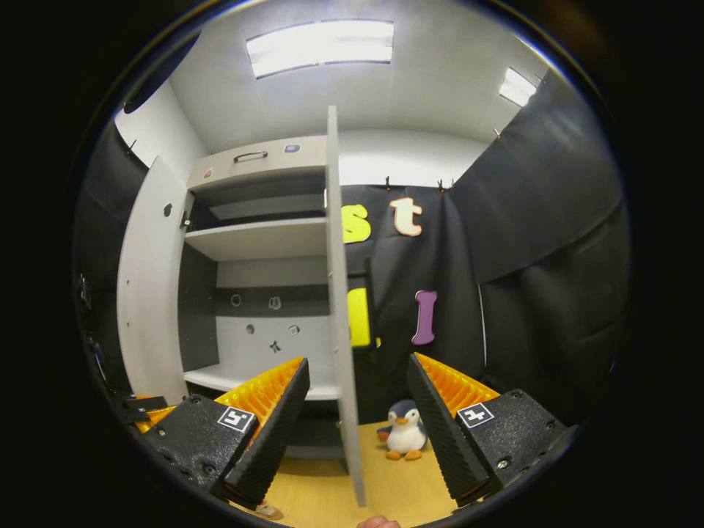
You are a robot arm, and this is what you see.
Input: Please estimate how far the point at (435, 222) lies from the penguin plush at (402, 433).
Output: 106.5 centimeters
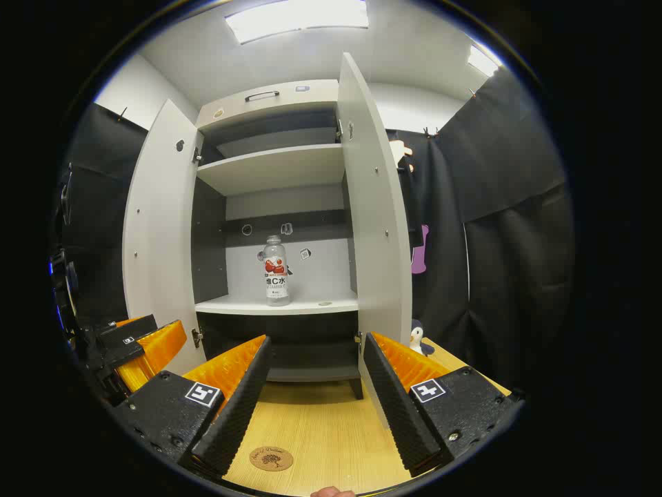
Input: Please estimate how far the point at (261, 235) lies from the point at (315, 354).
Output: 54.5 centimeters
